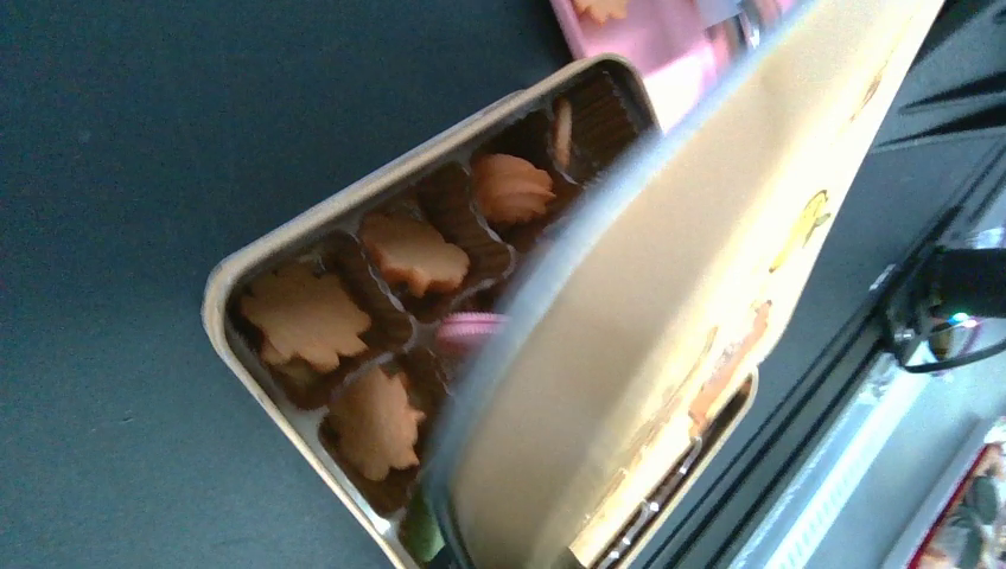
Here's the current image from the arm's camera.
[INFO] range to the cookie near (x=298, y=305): 0.157 m
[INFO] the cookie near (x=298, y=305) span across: 0.028 m
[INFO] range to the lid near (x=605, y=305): 0.062 m
